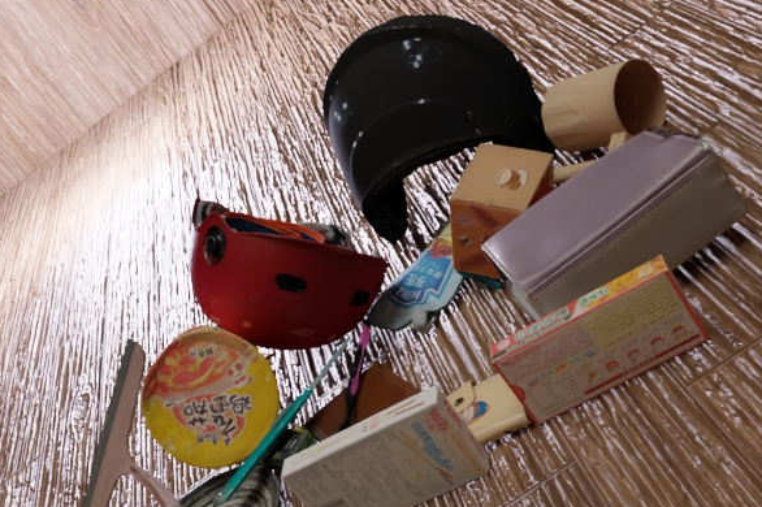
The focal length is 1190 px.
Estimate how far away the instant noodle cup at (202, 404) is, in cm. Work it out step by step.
Opposite edges: (211, 325), (211, 468)
True size ≈ 14.7 cm
Size in the image = 468 - 325 = 143 px
Distance from the camera = focal length × true size / size in the image = 1190 × 14.7 / 143 = 122.3 cm
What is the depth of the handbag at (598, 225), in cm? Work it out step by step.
Opposite edges: (509, 293), (721, 160)
True size ≈ 22.1 cm
Size in the image = √((721 - 509)² + (293 - 160)²) = 250 px
Distance from the camera = focal length × true size / size in the image = 1190 × 22.1 / 250 = 105.2 cm
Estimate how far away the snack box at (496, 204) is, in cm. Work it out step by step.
Opposite edges: (525, 148), (458, 271)
True size ≈ 13.8 cm
Size in the image = √((525 - 458)² + (271 - 148)²) = 140 px
Distance from the camera = focal length × true size / size in the image = 1190 × 13.8 / 140 = 117.3 cm
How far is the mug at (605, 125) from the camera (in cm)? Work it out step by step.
Opposite edges: (549, 138), (660, 75)
True size ≈ 13.4 cm
Size in the image = √((660 - 549)² + (138 - 75)²) = 128 px
Distance from the camera = focal length × true size / size in the image = 1190 × 13.4 / 128 = 124.6 cm
